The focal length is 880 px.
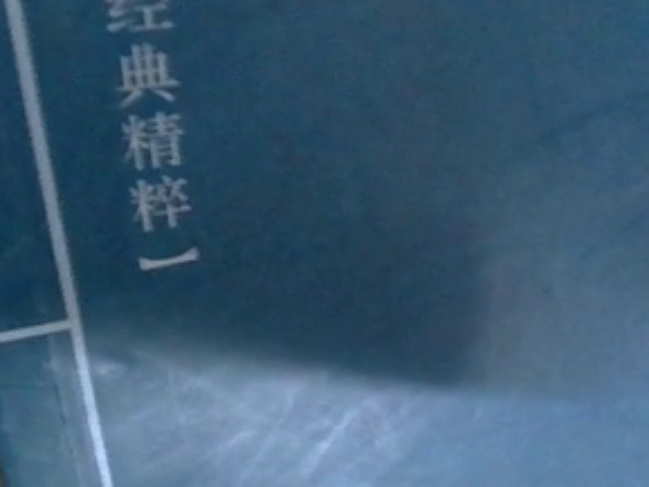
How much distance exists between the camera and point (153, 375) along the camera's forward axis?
83mm

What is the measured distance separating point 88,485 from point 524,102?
0.056m

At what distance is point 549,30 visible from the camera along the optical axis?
82 mm

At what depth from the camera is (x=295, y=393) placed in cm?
9.0

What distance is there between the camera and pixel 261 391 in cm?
8.8

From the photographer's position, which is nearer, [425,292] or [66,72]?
[66,72]

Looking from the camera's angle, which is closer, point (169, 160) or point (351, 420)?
point (169, 160)

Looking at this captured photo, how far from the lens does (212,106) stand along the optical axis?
74 mm

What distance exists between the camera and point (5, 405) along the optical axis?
0.257 feet

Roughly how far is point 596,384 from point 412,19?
5.7 centimetres

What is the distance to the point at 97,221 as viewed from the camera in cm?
7.4

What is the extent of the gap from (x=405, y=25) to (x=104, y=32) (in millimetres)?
25

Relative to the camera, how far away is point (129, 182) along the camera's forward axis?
2.91 inches

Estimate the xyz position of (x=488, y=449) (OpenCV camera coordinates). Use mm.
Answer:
(20, 26, 106)

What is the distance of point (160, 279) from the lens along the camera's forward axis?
0.079 m

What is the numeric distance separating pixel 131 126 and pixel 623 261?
59 mm

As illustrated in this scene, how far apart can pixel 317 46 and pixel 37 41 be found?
22 millimetres

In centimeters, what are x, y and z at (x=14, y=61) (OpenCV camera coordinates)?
(-2.2, -1.3, 6.7)

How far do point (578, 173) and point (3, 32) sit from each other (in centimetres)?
5.6

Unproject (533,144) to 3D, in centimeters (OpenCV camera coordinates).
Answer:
(2.1, -1.0, 8.8)
